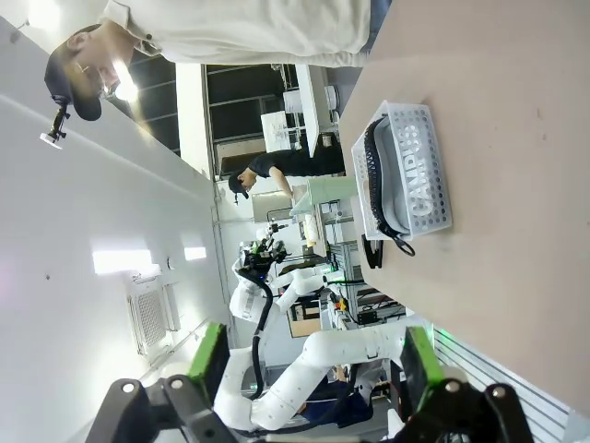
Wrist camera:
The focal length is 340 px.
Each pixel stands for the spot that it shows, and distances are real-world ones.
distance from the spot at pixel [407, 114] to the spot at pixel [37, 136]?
116.3 inches.
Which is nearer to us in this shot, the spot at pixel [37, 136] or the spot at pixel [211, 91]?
The spot at pixel [37, 136].
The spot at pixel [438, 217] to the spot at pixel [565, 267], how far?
10.0 inches.
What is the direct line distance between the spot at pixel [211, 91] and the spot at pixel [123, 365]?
182.6 inches.
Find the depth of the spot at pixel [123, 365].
114.5 inches.
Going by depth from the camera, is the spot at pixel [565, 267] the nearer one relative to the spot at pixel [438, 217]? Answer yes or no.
Yes.
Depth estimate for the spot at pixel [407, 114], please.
19.0 inches.
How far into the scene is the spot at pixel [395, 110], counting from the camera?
18.8 inches.
